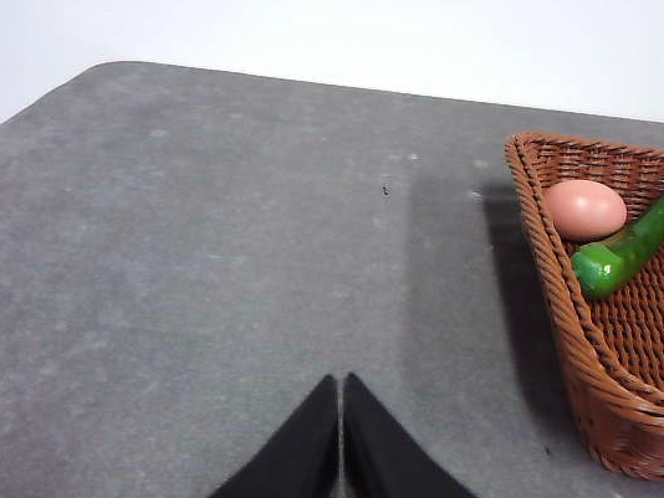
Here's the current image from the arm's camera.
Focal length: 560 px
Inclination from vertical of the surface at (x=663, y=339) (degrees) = 89 degrees
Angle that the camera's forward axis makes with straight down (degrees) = 57 degrees
